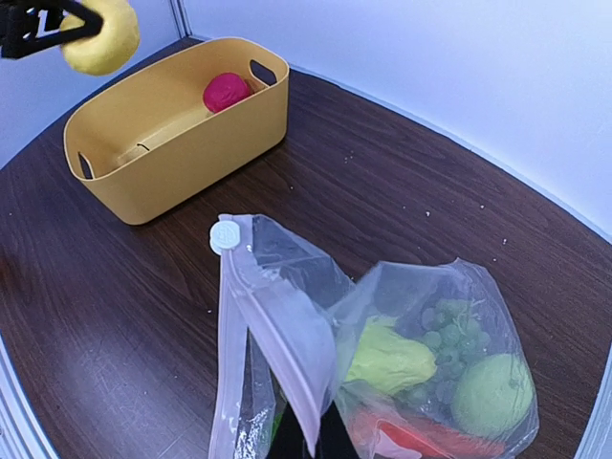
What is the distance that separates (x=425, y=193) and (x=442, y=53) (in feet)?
0.727

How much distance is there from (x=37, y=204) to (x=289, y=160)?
18.26 inches

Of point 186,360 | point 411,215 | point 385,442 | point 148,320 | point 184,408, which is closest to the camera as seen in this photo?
point 385,442

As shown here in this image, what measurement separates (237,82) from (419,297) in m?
0.407

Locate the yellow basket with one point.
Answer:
[191, 168]

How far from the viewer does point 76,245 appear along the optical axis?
390 millimetres

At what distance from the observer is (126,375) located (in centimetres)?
29.6

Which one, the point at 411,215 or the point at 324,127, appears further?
the point at 324,127

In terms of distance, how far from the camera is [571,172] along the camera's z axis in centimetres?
38.3

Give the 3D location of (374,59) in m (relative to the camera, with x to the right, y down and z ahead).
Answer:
(0.110, -0.289, 0.502)

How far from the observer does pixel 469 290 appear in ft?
1.111

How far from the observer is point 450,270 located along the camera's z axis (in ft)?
1.159

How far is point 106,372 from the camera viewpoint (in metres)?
0.295

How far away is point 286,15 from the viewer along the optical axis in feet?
1.788

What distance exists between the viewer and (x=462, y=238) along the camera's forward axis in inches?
14.95

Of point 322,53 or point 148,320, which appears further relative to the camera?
point 322,53

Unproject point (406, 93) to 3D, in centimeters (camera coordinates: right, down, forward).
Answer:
(16.5, -23.0, 50.8)

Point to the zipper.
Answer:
[287,354]

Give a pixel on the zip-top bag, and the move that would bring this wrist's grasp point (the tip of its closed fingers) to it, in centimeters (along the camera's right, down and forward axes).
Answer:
(411,316), offset (10.3, 3.7, 22.5)

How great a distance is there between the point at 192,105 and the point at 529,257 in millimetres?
575
